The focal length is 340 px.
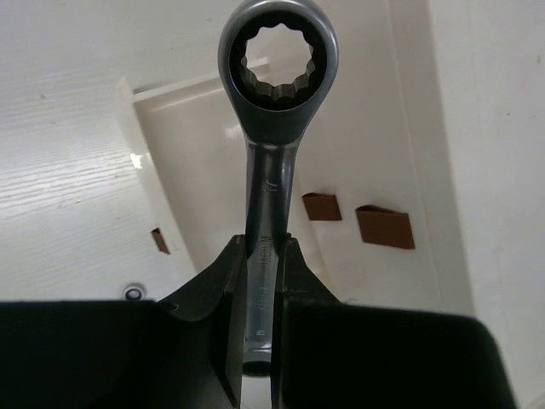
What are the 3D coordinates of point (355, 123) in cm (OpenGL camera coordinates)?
(4.6, 4.7, -18.7)

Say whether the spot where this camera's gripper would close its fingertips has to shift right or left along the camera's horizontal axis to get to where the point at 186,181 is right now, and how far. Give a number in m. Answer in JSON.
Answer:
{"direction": "left", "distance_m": 0.081}

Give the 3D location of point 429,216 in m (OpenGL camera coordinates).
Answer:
(0.074, -0.004, -0.156)

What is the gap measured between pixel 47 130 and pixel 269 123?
0.899 feet

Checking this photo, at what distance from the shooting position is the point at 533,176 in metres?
0.16

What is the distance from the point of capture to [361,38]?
0.16 metres

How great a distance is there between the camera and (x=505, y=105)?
0.473 ft

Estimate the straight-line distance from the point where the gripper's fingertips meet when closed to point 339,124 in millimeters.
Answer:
99

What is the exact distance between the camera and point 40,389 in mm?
29

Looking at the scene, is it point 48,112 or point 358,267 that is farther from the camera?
point 48,112

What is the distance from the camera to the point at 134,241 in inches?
13.17

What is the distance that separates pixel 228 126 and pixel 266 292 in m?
0.24

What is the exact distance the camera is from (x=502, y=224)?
0.515 ft

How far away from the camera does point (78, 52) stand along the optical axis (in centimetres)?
29.2

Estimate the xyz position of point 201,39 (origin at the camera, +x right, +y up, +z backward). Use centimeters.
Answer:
(-6.9, 16.2, -32.1)

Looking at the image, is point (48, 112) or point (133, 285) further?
point (133, 285)

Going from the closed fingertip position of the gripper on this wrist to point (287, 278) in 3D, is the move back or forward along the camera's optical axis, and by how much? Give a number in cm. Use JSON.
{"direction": "back", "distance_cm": 5.4}

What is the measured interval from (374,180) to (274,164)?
0.284 feet

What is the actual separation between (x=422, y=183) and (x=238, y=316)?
0.10 meters

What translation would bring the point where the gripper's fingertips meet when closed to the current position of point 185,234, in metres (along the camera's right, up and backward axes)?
(-0.085, -0.012, -0.200)

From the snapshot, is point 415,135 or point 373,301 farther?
point 373,301

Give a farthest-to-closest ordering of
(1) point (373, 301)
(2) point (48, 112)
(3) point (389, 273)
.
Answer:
(2) point (48, 112)
(1) point (373, 301)
(3) point (389, 273)

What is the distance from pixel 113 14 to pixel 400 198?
0.29 m

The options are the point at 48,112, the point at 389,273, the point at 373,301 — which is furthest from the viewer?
the point at 48,112

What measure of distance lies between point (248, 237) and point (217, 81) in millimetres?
242

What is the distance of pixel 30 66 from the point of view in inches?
11.15

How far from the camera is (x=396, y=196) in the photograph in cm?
17.4
